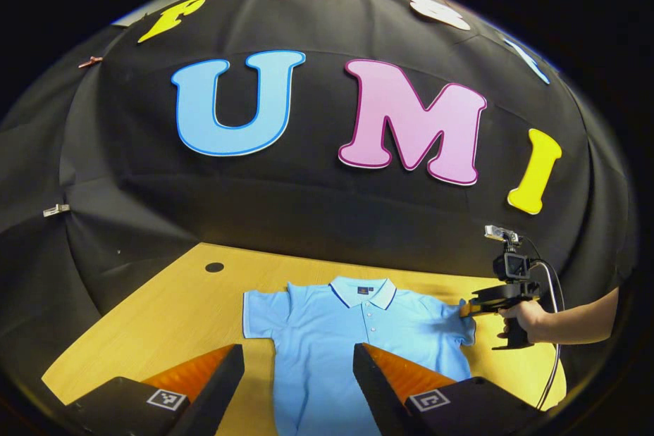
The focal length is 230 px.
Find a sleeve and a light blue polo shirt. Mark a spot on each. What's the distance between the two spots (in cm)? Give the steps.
Sleeve: pixel (268, 306), depth ≈ 45.6 cm
Light blue polo shirt: pixel (318, 318), depth ≈ 42.9 cm
Gap across the image ≈ 10.5 cm
Depth gap = 45.6 − 42.9 = 2.7 cm
Total distance = √(gap across the image² + depth gap²) = √(10.5² + 2.7²) = 10.8 cm
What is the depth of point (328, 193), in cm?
50.7
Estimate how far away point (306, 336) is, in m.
0.382
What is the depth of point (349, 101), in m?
0.367
